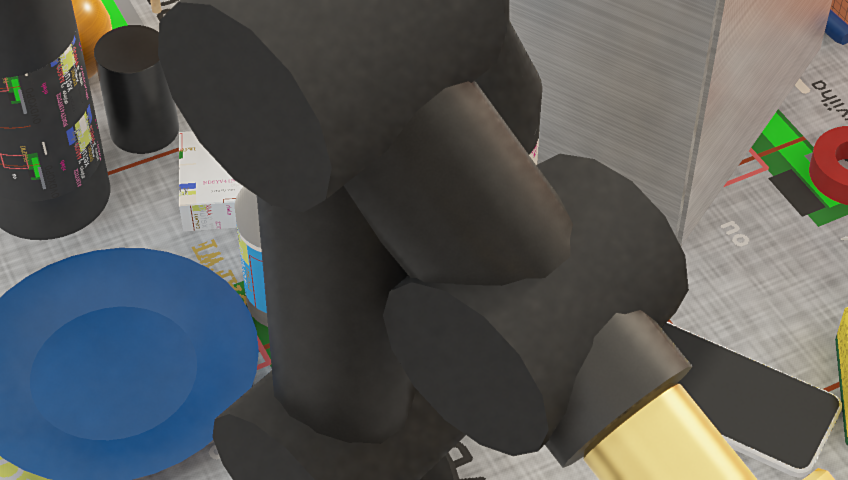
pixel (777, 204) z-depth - 117 centimeters
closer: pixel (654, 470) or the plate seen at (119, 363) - pixel (654, 470)
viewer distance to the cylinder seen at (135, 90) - 116 centimeters
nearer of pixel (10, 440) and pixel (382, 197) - pixel (382, 197)
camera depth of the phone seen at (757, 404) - 105 centimeters
